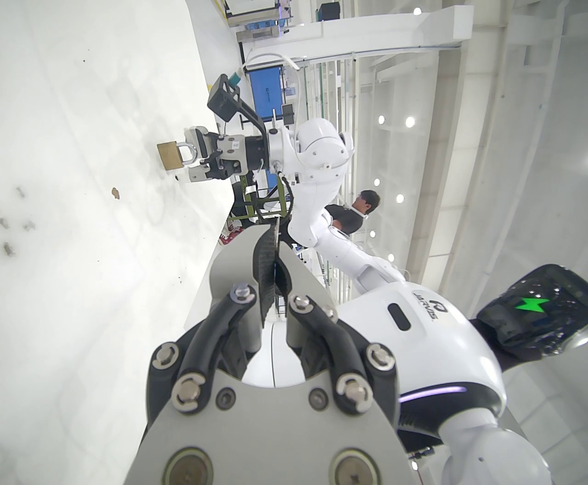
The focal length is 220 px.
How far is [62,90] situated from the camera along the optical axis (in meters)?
0.195

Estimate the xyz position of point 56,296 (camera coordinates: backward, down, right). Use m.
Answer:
(-0.177, 0.045, -0.191)

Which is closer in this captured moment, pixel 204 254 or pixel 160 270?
pixel 160 270

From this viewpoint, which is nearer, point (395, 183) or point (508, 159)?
point (508, 159)

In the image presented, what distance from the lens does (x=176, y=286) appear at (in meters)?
0.378

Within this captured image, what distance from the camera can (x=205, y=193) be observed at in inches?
22.21

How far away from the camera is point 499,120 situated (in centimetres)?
236.8

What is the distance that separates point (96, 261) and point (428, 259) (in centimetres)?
463.7

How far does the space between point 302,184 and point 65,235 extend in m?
0.335

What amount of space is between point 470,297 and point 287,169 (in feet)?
13.805

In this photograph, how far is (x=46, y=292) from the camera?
16.8 cm

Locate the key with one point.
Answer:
(277, 231)

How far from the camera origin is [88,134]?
228mm

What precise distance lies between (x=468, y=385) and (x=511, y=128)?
3.403 meters

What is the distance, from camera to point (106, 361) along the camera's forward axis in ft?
0.717

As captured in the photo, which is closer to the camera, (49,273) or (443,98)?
(49,273)

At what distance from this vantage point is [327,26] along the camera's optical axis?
327.2cm

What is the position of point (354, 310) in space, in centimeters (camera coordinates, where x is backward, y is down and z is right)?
(-48.4, 14.5, 17.0)
